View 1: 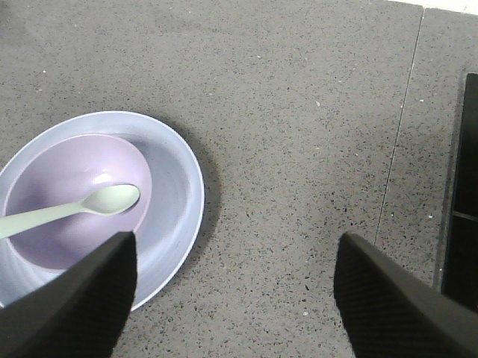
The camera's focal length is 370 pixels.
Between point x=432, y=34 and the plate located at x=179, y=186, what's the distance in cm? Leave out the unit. 36.2
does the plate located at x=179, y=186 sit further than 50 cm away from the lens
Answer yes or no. No
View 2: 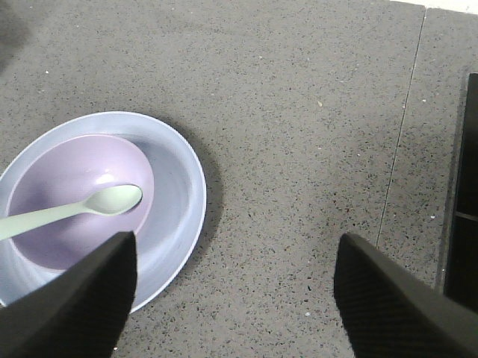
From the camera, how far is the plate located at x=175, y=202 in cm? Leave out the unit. 36.9
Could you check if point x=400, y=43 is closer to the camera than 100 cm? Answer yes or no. Yes
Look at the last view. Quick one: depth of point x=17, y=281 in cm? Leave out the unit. 34.8
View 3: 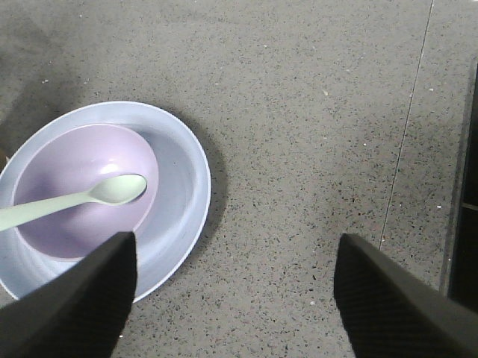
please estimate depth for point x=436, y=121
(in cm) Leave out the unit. 38.4
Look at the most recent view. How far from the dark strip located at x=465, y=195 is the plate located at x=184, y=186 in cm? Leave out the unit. 26.3
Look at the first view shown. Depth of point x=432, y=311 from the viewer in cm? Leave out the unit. 7.5
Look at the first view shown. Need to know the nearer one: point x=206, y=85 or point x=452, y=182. point x=452, y=182
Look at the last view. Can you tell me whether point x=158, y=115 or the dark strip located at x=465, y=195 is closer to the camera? dark strip located at x=465, y=195
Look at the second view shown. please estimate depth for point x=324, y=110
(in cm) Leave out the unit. 41.5
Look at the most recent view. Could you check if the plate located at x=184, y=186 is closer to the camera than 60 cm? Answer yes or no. Yes
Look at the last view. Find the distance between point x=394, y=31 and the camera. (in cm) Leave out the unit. 45.2
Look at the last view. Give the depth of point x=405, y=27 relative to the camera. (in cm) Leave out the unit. 45.2
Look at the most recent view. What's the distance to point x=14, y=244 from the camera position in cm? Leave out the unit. 36.6
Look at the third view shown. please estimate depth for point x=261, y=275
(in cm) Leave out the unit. 32.8
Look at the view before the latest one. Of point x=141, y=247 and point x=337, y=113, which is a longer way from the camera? point x=337, y=113
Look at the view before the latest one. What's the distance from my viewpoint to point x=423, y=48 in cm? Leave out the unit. 44.9
